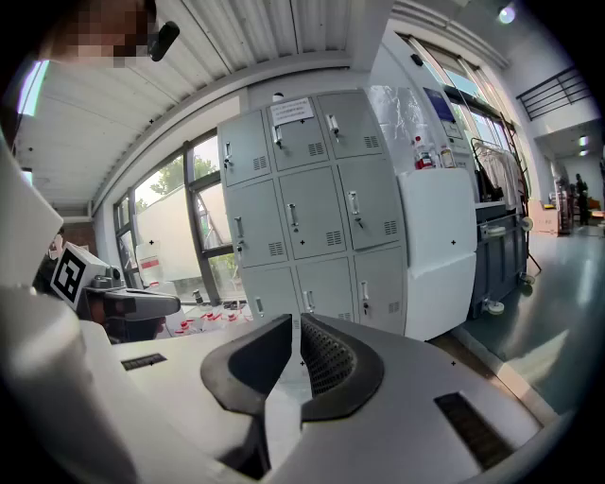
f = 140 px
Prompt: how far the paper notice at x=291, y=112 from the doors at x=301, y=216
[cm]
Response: 59.1 cm

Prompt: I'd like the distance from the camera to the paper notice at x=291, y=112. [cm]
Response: 61.6 cm

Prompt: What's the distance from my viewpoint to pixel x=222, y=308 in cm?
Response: 145.1 cm

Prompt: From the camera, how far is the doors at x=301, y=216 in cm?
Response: 68.2 cm

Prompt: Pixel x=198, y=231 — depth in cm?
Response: 151.4 cm

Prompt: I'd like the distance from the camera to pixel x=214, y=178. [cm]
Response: 138.8 cm

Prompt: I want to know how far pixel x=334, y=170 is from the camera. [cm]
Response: 64.1 cm

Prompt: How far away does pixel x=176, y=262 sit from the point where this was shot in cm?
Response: 165.9 cm

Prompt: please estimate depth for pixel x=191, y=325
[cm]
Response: 104.2 cm

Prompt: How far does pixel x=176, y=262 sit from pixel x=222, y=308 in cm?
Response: 103.0 cm

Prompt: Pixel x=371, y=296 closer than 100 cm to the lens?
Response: Yep

